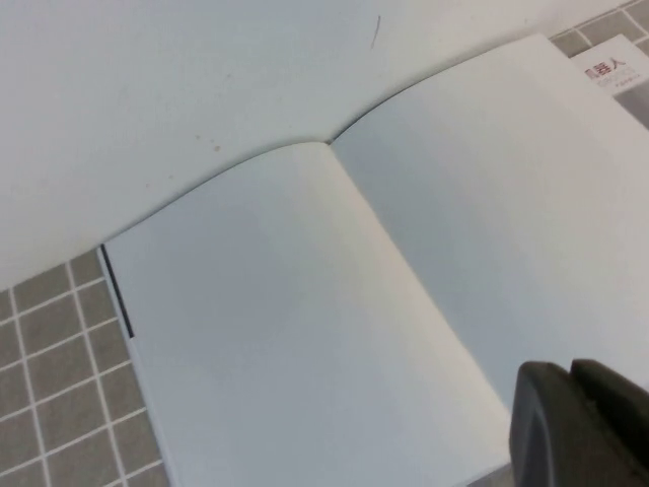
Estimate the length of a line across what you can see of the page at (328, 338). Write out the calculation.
True size ≈ 21.2 cm
Endpoints: (164, 439), (419, 283)
Apparent size = √((419 − 164)² + (439 − 283)²) = 299 px
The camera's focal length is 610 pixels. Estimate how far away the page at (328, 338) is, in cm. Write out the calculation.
Depth = focal length × true size / apparent size = 610 × 21.2 / 299 = 43.3 cm
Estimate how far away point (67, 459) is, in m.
0.426
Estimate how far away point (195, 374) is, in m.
0.441
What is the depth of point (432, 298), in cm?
44.8
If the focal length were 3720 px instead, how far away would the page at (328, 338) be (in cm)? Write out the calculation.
Depth = focal length × true size / apparent size = 3720 × 21.2 / 299 = 263.8 cm
